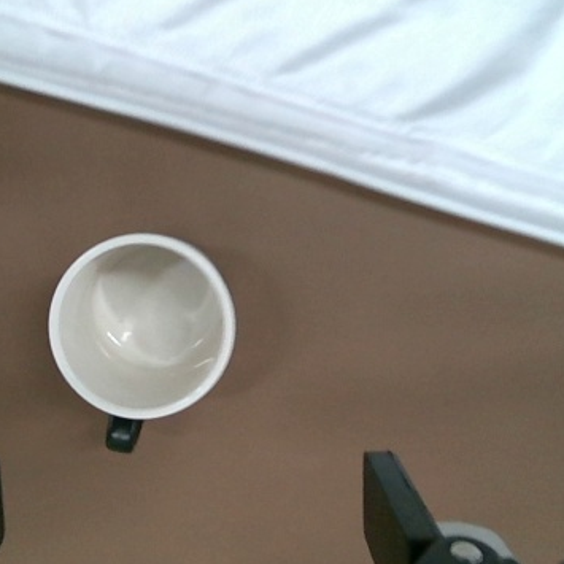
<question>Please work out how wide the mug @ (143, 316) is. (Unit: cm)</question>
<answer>10cm</answer>
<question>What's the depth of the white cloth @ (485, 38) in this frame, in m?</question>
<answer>0.39m</answer>
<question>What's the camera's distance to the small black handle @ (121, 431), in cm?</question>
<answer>36cm</answer>
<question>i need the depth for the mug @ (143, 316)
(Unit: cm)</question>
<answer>39cm</answer>
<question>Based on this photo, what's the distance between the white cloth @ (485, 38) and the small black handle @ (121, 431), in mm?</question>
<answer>331mm</answer>
